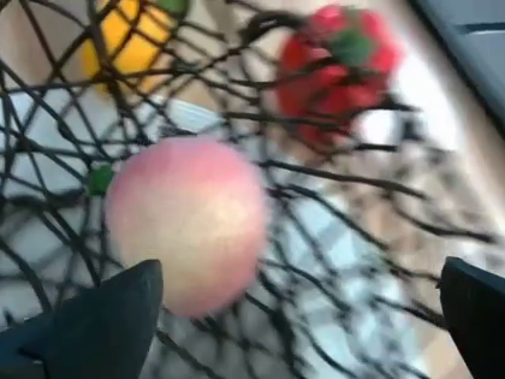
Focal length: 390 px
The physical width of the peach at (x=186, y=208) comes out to 64 mm.
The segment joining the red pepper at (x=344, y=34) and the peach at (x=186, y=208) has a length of 160 mm.
